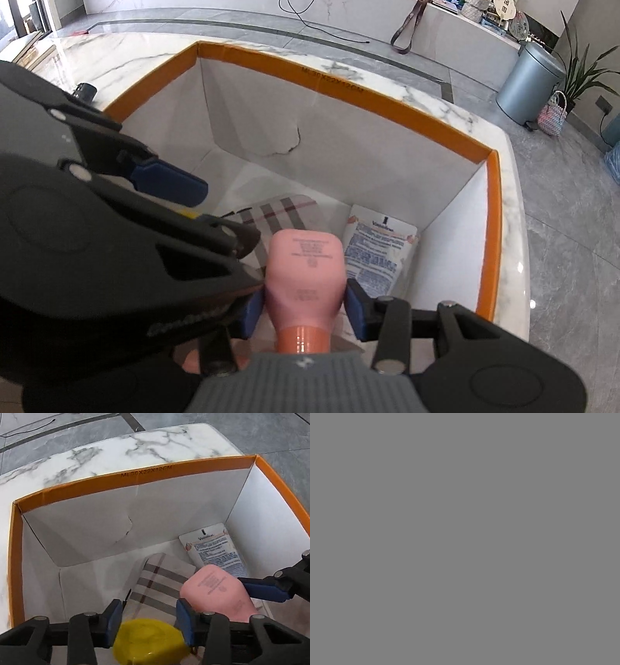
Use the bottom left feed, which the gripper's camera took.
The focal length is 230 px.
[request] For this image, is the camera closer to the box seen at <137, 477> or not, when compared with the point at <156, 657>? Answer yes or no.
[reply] no
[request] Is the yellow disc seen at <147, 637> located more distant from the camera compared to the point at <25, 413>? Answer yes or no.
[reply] no
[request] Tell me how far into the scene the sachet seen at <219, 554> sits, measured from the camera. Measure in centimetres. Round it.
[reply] 25 cm
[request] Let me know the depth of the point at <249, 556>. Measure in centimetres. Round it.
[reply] 24 cm
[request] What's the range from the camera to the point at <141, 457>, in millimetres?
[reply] 347 mm
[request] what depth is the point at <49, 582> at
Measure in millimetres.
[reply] 185 mm
